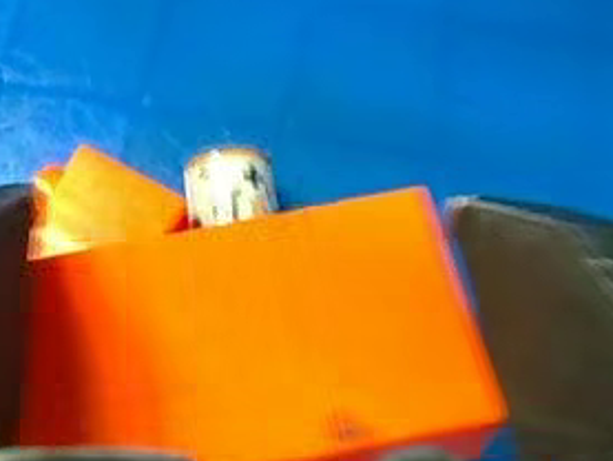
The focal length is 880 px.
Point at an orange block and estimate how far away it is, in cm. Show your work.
Location: (253, 331)
Endpoints: (26, 398), (472, 316)
Size in pixels = √((472 − 26)² + (398 − 316)²) = 453 px
Real size ≈ 5.0 cm
Depth = focal length × real size / size in pixels = 880 × 5.0 / 453 = 9.7 cm
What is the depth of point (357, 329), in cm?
9.7
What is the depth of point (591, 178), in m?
0.141
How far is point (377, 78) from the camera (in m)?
0.148
